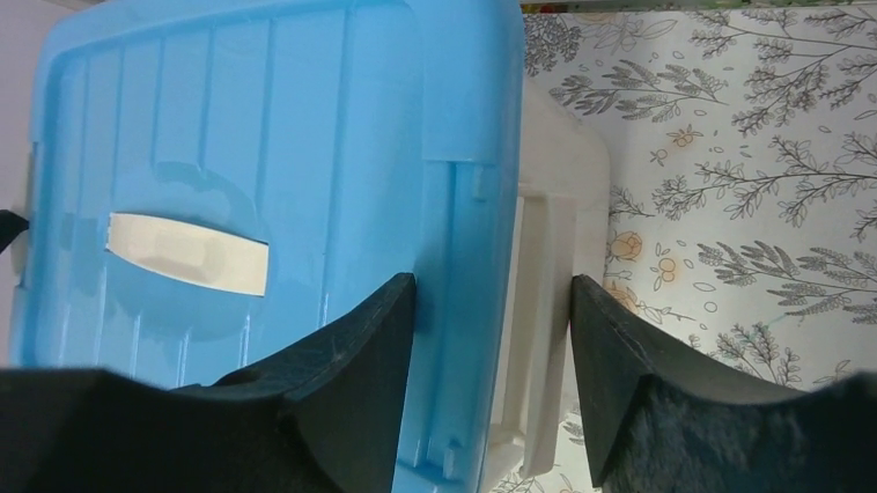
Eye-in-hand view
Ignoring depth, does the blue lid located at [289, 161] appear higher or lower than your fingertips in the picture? Higher.
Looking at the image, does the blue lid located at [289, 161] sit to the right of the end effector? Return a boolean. False
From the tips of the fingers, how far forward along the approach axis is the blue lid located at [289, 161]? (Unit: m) Approximately 0.053 m.
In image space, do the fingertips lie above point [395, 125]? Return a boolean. False.
